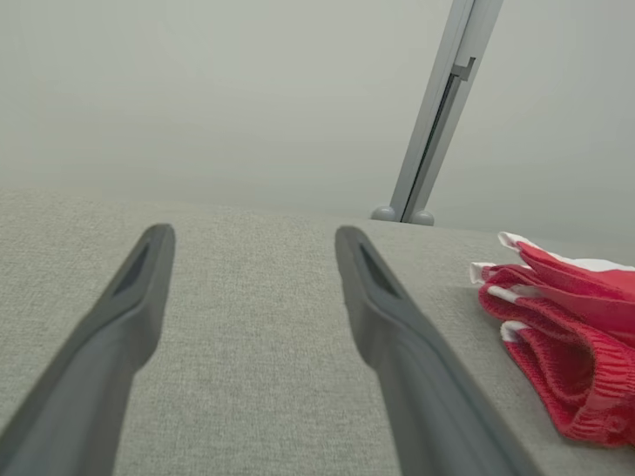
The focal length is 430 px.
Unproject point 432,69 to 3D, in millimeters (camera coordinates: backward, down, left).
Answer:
(-655, -258, -174)

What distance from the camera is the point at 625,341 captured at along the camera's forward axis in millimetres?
235

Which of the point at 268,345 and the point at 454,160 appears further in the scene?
the point at 454,160

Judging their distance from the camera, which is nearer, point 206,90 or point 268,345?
point 268,345

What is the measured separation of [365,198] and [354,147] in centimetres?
9.9

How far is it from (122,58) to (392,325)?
26.18 inches

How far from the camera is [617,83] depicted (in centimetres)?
69.5

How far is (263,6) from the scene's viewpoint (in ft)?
1.91

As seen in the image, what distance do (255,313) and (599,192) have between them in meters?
0.75

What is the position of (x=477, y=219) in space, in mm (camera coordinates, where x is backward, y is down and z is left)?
(-811, -35, -289)

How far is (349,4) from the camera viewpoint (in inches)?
23.35

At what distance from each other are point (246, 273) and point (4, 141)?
590 mm

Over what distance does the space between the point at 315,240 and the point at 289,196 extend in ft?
1.19

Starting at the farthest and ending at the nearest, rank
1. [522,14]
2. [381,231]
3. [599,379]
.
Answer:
[522,14] → [381,231] → [599,379]

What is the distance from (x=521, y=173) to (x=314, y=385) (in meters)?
0.66

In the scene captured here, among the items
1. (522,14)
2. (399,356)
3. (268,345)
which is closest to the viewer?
(399,356)

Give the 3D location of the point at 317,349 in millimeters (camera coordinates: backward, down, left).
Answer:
(-270, 68, 0)

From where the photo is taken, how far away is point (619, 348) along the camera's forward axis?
22.9cm

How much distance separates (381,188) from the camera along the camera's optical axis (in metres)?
0.75

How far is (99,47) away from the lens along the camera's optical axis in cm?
58.5

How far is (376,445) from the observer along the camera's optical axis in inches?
8.86

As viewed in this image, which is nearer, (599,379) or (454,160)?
(599,379)

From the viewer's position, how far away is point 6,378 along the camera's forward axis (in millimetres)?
210
